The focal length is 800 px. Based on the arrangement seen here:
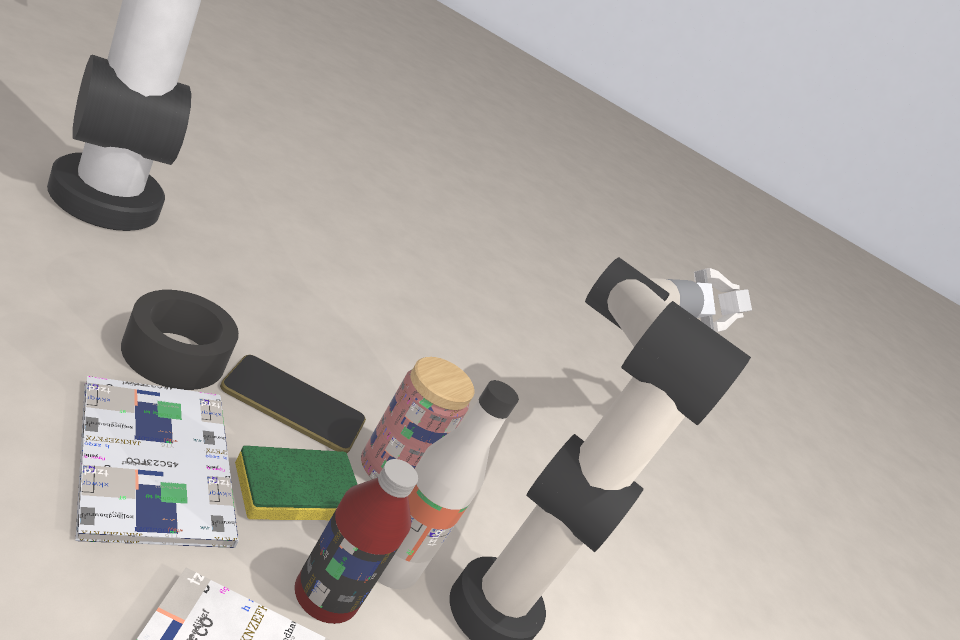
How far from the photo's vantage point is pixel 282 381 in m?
0.91

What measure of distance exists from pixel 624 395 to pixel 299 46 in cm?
164.1

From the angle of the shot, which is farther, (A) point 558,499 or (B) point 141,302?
(B) point 141,302

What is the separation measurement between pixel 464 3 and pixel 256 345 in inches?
116.98

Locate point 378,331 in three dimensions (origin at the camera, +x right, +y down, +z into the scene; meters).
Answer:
(-0.142, 0.016, 1.113)

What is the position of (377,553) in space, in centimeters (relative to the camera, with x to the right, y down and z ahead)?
(-8.4, 19.1, 65.3)

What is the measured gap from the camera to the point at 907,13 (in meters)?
3.29

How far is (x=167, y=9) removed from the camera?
910mm

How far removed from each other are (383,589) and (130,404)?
0.30m

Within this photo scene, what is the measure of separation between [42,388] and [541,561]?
1.613 feet

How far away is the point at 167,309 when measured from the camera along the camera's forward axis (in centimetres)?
87.5

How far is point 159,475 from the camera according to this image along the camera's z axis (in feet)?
2.36

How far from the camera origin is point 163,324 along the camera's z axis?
88.6 cm

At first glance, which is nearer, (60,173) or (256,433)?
(256,433)

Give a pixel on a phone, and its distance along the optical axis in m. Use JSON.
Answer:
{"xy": [294, 403], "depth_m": 0.892}

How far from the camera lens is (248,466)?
0.76 m

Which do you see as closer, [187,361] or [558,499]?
[558,499]

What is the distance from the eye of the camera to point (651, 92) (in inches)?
141.07
